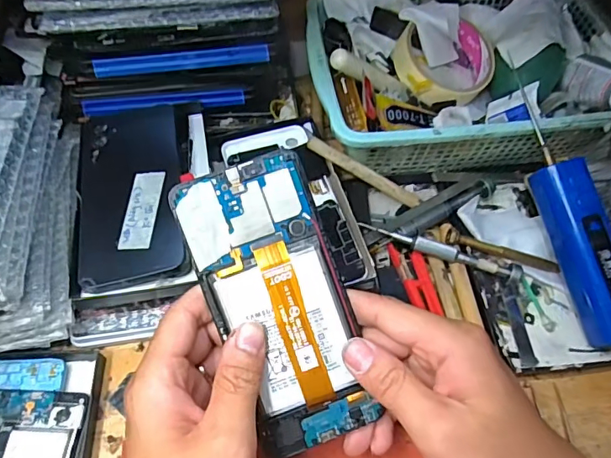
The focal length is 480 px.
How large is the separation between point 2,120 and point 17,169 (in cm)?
3.9

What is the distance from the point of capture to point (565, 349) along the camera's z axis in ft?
1.135

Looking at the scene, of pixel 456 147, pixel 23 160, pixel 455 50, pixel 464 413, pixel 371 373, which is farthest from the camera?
pixel 455 50

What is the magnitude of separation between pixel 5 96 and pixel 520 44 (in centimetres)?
40.0

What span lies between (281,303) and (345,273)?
0.105 meters

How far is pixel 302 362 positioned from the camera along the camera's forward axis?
0.861 feet

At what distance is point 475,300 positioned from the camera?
35.2 centimetres

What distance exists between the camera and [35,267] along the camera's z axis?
317mm

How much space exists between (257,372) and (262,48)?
266mm

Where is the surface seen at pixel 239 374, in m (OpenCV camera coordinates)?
(-0.034, 0.073, 0.240)

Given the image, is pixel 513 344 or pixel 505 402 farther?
pixel 513 344

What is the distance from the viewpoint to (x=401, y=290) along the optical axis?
363 mm

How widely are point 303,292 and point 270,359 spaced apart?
0.041 m

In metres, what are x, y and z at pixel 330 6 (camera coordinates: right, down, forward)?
(0.023, -0.202, 0.449)

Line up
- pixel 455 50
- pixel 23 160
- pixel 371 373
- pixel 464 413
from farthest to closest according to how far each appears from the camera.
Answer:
pixel 455 50
pixel 23 160
pixel 371 373
pixel 464 413

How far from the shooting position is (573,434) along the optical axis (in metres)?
0.317

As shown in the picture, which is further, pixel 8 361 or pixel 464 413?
pixel 8 361

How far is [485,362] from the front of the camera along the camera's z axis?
0.770ft

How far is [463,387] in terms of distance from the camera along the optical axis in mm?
232

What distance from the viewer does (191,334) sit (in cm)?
25.2

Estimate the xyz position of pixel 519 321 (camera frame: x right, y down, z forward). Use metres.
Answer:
(0.158, 0.069, 0.355)

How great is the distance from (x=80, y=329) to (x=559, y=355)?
342 millimetres
